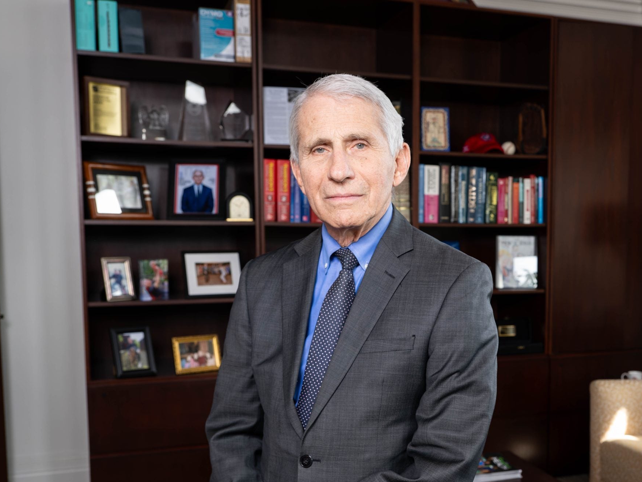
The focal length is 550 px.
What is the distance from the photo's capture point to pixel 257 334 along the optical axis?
1229mm

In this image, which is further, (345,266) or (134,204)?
(134,204)

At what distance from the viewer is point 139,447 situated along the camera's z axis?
2571 mm

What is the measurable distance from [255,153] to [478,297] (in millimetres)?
1817

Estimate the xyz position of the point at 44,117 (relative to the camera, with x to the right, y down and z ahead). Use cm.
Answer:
(-143, -64, 285)

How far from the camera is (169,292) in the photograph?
293 centimetres

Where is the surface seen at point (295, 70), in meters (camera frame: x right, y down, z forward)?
(-0.13, -0.84, 2.69)

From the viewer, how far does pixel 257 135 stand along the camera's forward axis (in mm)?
2668

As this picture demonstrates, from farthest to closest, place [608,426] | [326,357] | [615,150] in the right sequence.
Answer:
[615,150] > [608,426] > [326,357]

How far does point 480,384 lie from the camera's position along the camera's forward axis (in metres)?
1.02

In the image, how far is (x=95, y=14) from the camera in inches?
98.5

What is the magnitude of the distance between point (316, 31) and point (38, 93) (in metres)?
1.52

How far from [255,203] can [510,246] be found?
146 centimetres

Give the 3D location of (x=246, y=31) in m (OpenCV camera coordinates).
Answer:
(-0.36, -1.01, 2.64)

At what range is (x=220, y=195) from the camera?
291 centimetres

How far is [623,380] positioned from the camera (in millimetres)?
2546

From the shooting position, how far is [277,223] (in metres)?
2.73

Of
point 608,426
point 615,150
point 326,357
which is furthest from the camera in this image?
point 615,150

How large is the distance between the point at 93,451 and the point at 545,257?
250 cm

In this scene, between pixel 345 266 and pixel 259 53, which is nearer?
pixel 345 266

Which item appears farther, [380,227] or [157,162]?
[157,162]

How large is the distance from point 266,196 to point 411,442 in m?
1.86

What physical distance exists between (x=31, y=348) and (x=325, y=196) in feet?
7.95
